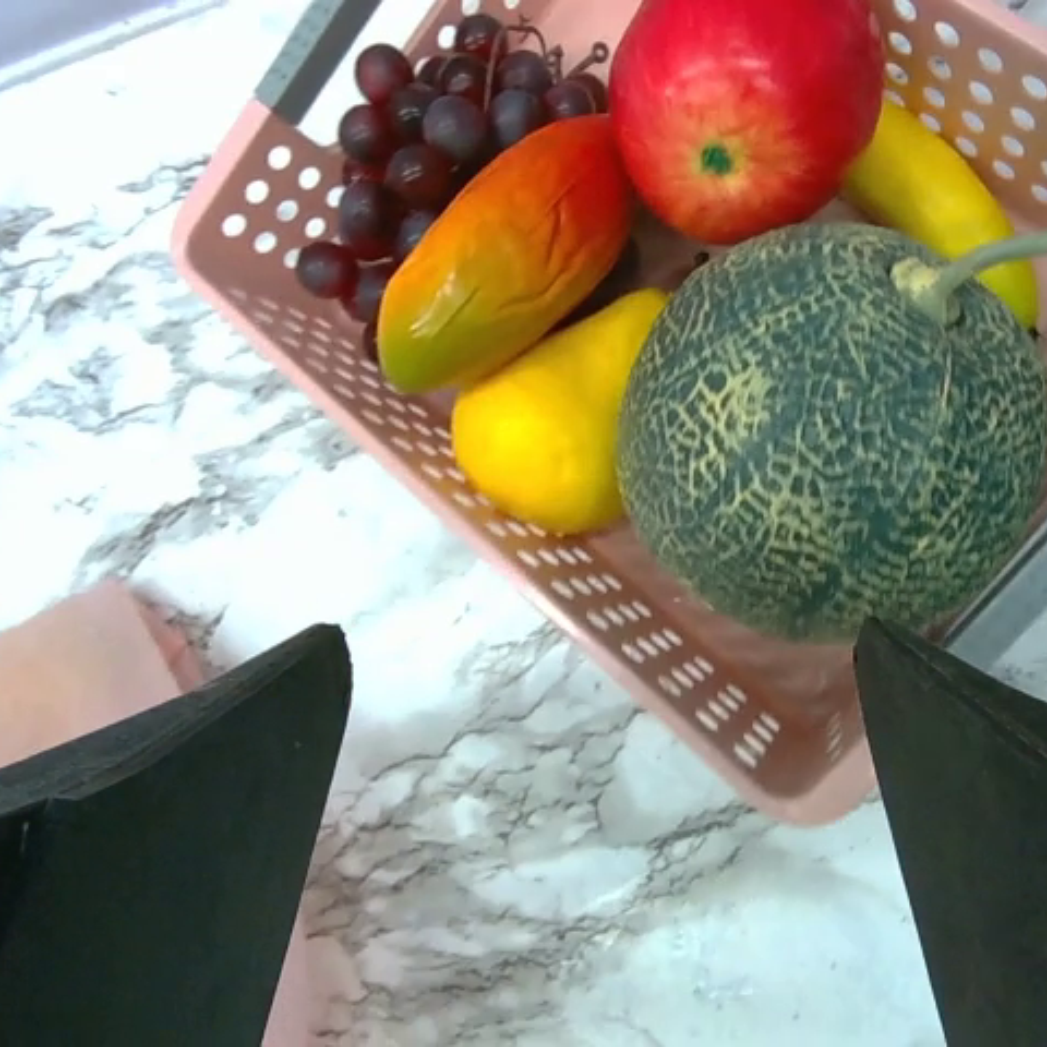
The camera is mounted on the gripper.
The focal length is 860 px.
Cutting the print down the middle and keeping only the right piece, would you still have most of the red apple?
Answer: Yes.
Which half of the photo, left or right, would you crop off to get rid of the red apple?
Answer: Right.
